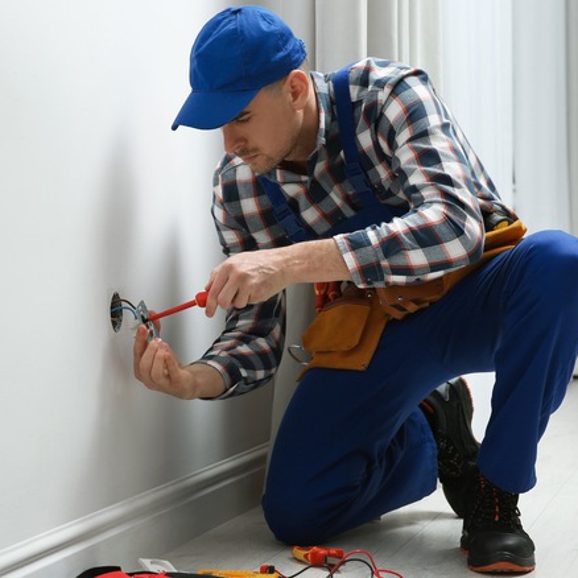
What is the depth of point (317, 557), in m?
1.631
